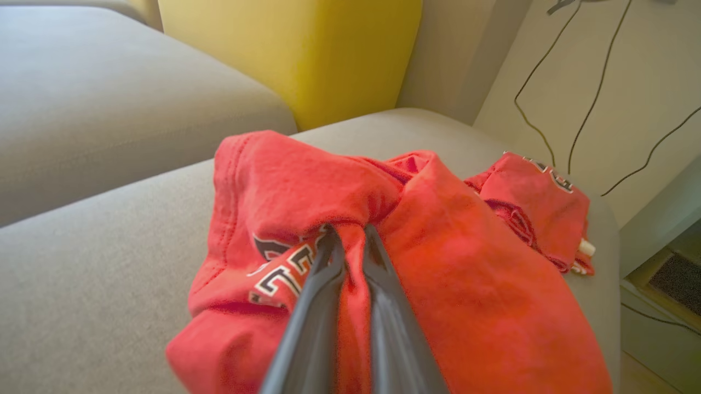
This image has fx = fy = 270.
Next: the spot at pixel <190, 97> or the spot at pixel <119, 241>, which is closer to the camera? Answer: the spot at pixel <119, 241>
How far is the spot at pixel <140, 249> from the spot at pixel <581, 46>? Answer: 100.3 centimetres
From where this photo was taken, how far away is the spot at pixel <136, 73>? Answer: 54.5 centimetres
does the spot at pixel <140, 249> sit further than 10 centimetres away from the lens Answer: yes
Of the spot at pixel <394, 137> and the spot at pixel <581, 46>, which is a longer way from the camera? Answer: the spot at pixel <581, 46>
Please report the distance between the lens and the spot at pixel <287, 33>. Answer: 57.8 centimetres
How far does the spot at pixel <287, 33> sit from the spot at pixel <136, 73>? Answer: 33.1 centimetres
